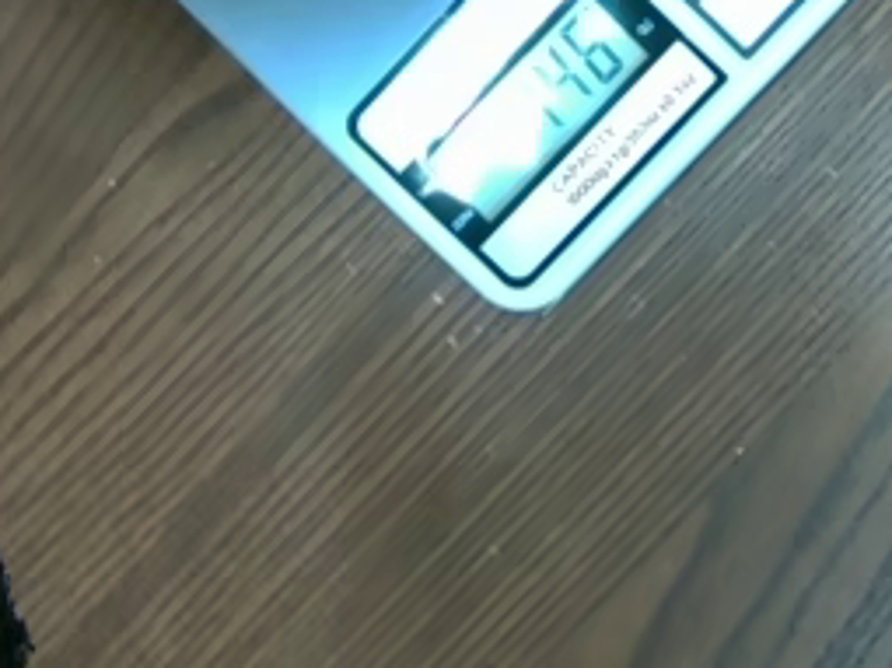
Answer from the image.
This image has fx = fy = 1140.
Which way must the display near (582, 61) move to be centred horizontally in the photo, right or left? left
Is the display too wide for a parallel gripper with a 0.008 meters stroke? yes
